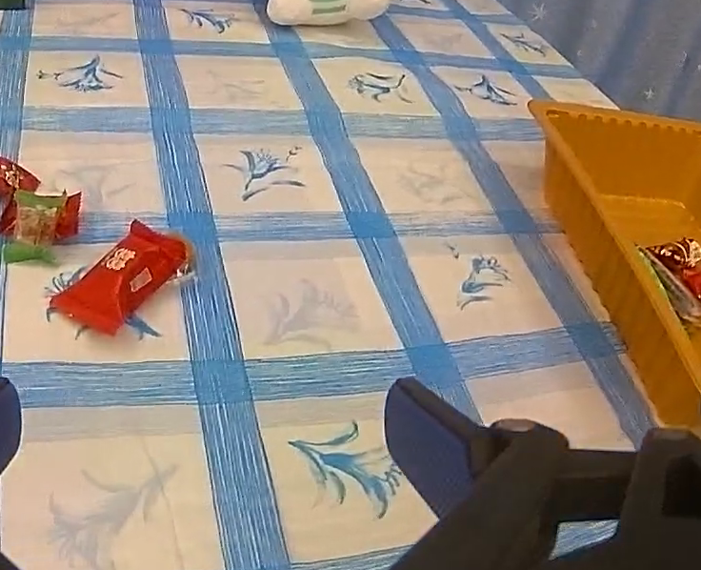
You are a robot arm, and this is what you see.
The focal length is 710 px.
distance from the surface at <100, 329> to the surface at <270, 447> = 0.100 metres
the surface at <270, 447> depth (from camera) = 0.324 metres
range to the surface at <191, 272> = 0.386 metres
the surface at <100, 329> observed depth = 0.330 metres
